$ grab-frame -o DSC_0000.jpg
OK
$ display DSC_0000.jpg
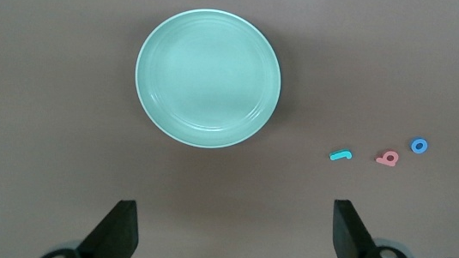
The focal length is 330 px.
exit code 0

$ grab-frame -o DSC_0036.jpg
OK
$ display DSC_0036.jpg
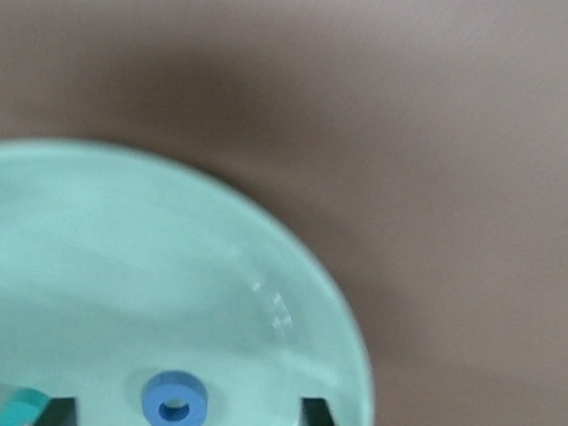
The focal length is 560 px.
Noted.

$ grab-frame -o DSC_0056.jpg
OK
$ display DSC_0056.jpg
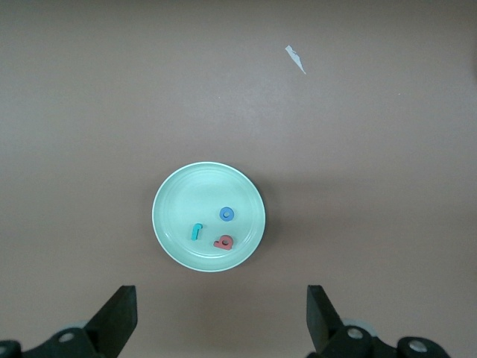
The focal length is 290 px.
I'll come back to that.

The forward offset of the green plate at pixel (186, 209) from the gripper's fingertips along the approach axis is 14 inches.
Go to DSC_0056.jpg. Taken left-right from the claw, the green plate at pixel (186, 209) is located 3 inches left.
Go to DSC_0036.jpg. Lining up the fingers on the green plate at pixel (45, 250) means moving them 2 inches left and 2 inches up.
